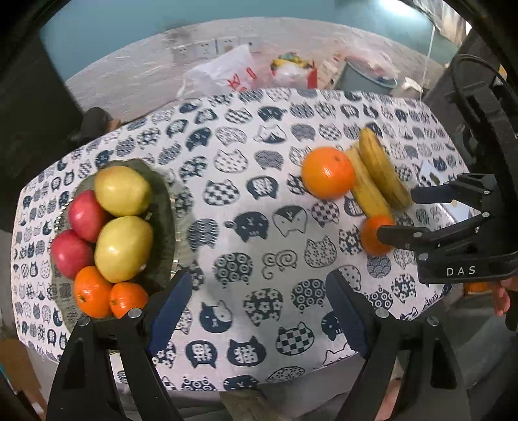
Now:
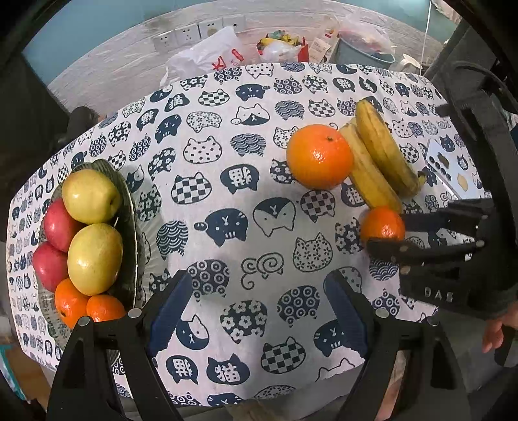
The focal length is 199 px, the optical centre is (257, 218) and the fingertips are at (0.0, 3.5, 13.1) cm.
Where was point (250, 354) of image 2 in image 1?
[267, 336]
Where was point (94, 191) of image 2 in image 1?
[131, 186]
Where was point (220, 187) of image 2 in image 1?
[246, 193]
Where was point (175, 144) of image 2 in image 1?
[207, 153]
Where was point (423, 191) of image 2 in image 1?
[414, 206]
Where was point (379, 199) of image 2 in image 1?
[376, 210]
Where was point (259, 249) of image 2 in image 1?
[277, 246]
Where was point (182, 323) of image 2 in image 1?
[207, 308]
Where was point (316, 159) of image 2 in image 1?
[326, 175]
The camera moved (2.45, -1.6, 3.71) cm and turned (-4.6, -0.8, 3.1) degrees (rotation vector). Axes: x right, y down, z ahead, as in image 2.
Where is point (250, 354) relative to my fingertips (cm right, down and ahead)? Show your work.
In image 1: (267, 336)
Lens distortion: too large to triangulate
Depth by eye: about 14.4 cm
Right of the camera: about -0.6 cm
Down from the camera: about 11.8 cm
Offset = (right, down, depth) - fingertips = (-0.6, 11.8, 14.4) - (0.0, 3.5, 13.1) = (-0.6, 8.3, 1.3) cm
Is that point where the fingertips would close? no
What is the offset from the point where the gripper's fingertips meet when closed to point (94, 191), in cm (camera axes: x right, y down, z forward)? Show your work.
In image 1: (131, 186)
Lens distortion: too large to triangulate
Depth by eye: about 14.8 cm
Right of the camera: about -16.4 cm
Down from the camera: about -2.7 cm
Offset = (right, down, depth) - fingertips = (-16.4, -2.7, 14.8) - (0.0, 3.5, 13.1) = (-16.4, -6.2, 1.7) cm
Is that point where the fingertips would close? no
